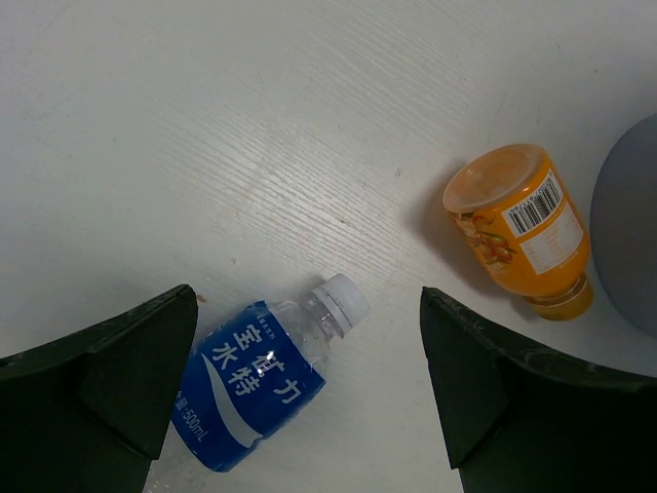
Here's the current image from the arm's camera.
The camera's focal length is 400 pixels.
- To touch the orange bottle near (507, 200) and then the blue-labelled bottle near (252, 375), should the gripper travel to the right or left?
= left
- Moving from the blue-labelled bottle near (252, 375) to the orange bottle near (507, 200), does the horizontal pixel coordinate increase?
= yes
